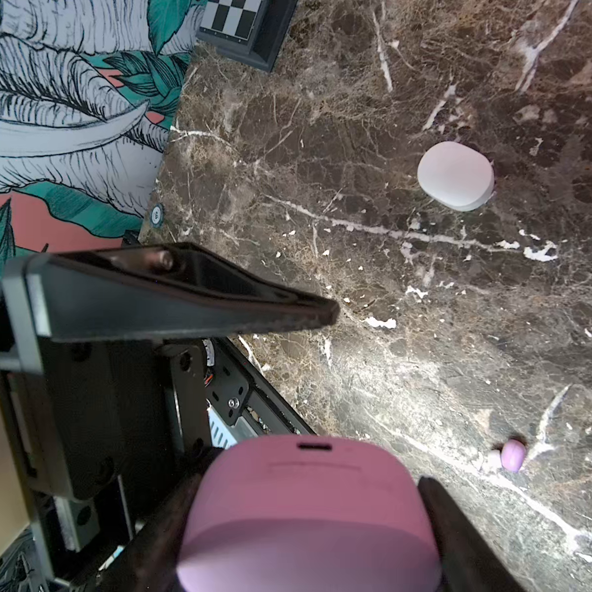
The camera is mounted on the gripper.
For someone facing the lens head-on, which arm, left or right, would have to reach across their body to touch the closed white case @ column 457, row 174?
right

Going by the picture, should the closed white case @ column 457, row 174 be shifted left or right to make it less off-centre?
left

